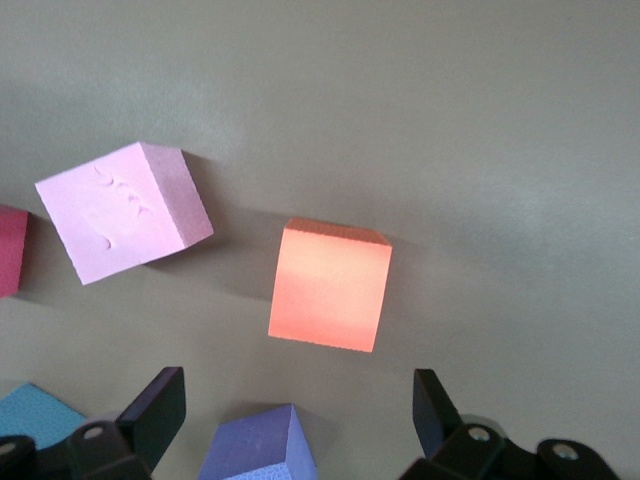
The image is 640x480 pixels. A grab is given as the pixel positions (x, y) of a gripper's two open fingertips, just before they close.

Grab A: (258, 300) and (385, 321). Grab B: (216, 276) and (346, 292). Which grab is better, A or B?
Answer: A

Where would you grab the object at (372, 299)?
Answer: [[262, 266], [392, 287]]

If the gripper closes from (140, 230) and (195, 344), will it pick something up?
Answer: No

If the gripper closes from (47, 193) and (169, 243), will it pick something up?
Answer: No

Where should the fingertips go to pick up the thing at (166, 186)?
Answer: [[96, 151], [149, 276]]

